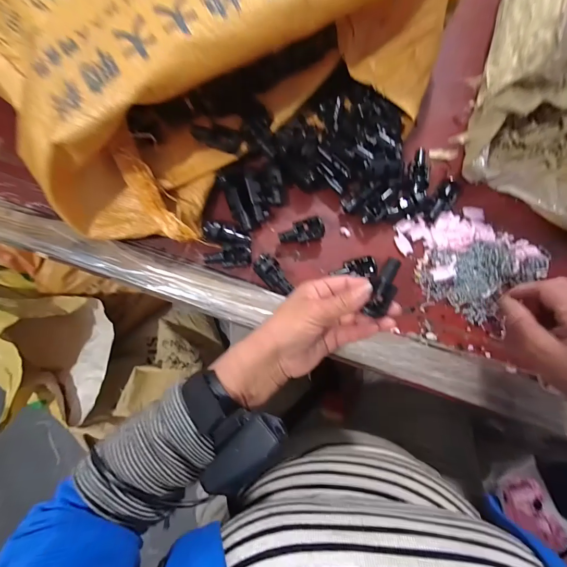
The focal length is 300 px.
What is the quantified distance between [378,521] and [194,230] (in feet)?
0.99

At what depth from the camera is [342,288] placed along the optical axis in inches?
10.76

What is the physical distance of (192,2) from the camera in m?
0.24

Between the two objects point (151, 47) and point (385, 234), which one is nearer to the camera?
point (151, 47)

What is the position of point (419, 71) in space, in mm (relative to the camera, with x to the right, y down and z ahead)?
(164, -255, 359)

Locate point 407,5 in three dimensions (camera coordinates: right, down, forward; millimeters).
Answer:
(133, -296, 318)

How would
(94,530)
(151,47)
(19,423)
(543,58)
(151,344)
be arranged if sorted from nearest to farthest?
(94,530)
(151,47)
(543,58)
(151,344)
(19,423)

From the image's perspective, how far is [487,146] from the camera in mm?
337

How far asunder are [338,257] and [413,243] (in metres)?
0.09

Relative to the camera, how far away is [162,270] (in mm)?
335

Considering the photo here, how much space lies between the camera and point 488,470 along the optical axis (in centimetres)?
55.6

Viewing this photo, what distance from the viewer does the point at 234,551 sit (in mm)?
170

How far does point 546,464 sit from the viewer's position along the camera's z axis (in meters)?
0.26

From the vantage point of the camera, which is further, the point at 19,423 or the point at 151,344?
the point at 19,423

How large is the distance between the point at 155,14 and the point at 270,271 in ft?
0.79

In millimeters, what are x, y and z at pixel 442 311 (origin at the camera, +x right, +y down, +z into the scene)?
(185, 33, 347)

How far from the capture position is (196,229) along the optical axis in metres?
0.34

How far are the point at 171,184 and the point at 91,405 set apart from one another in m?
0.57

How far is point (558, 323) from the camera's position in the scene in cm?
24.6

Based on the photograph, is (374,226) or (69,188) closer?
(69,188)

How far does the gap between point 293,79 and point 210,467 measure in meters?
0.43

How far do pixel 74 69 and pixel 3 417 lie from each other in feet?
2.25

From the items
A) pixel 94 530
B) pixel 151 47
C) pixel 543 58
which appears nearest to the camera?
pixel 94 530
